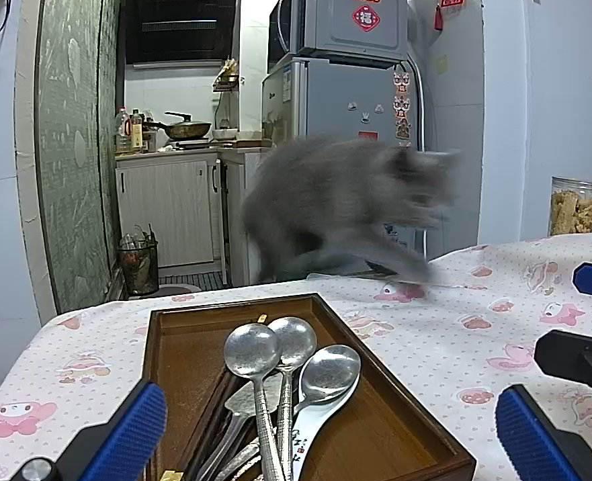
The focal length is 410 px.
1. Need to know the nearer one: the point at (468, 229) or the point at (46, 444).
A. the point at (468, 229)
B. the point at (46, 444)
B.
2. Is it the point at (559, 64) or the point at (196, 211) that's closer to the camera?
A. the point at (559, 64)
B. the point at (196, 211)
A.
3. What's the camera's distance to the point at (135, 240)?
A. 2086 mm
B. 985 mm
A.
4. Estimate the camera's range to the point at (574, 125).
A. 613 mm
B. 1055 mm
B.
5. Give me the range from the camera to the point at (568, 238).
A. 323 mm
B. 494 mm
B.
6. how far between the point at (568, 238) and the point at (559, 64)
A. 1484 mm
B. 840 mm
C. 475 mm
B.
